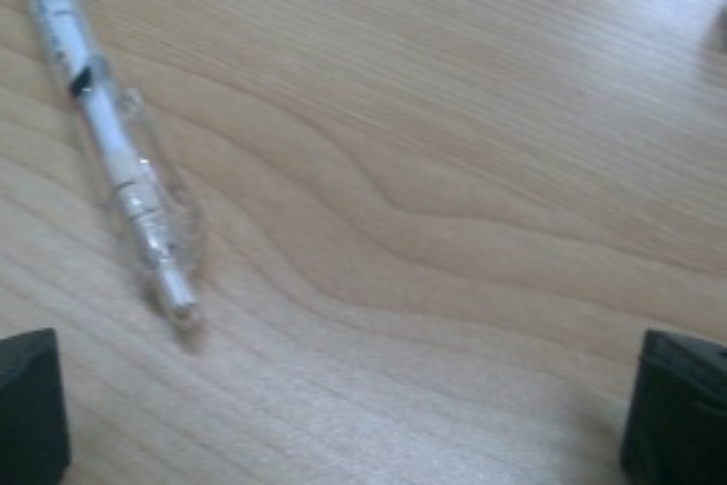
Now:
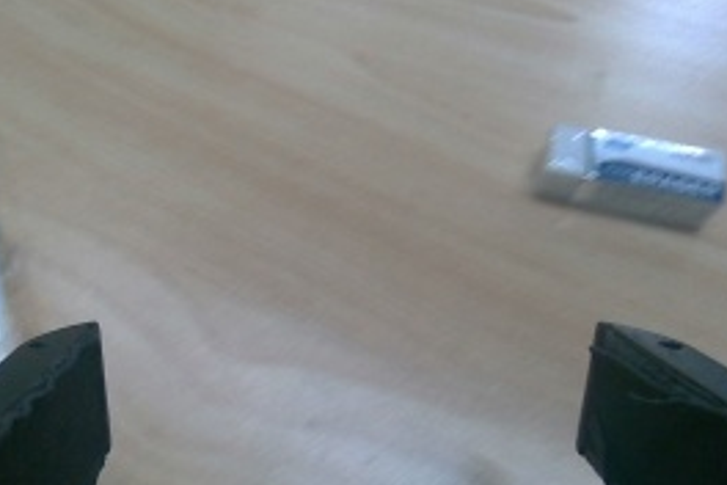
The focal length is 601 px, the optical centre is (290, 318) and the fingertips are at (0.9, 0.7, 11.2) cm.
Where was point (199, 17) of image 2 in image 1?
out of view
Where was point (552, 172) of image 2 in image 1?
out of view
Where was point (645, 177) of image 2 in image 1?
out of view
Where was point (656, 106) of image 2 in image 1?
out of view
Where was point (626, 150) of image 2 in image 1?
out of view
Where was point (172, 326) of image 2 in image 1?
[329, 176]
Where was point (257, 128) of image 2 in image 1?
out of view
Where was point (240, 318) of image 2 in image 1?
[406, 169]
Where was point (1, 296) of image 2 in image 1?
[125, 134]
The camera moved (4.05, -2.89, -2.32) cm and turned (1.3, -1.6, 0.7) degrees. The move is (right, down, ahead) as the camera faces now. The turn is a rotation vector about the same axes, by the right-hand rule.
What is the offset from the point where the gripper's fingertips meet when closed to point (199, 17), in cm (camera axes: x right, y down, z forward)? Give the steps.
In image 1: out of view, so can't triangulate
Depth: about 20.6 cm
Right of the camera = (x - centre x) * depth / focal length = (199 - 290) * 20.6 / 601 = -3.1 cm
Down from the camera = (y - centre y) * depth / focal length = (17 - 318) * 20.6 / 601 = -10.3 cm
From the fingertips = (right, down, depth) - fingertips = (-3.1, -10.3, 20.6) - (0.9, 0.7, 11.2) = (-4.0, -11.0, 9.4) cm
Between the fingers? no
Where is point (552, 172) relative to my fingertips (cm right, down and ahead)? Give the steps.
In image 1: out of view, so can't triangulate
Depth: about 15.6 cm
Right of the camera = (x - centre x) * depth / focal length = (552 - 290) * 15.6 / 601 = 6.8 cm
Down from the camera = (y - centre y) * depth / focal length = (172 - 318) * 15.6 / 601 = -3.8 cm
From the fingertips = (right, down, depth) - fingertips = (6.8, -3.8, 15.6) - (0.9, 0.7, 11.2) = (5.9, -4.5, 4.4) cm
Between the fingers? no
